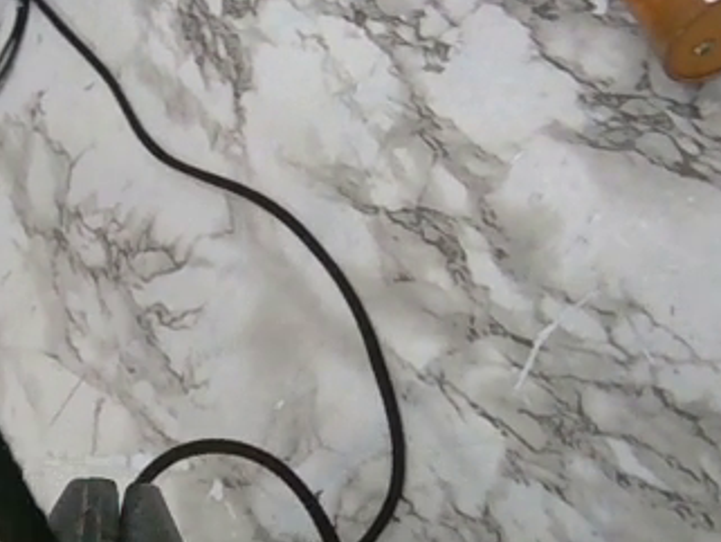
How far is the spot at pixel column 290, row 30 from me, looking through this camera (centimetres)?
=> The camera is 42.5 cm from the spot at pixel column 290, row 30.
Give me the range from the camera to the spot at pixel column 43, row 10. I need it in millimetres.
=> The camera is 510 mm from the spot at pixel column 43, row 10.
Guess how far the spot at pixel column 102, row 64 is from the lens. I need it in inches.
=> Roughly 18.8 in.
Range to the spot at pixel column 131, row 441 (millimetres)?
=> Roughly 410 mm from the viewpoint.
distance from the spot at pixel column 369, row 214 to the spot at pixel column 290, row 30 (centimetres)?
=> Straight line: 9.6 cm.
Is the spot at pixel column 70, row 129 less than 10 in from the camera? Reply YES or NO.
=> NO
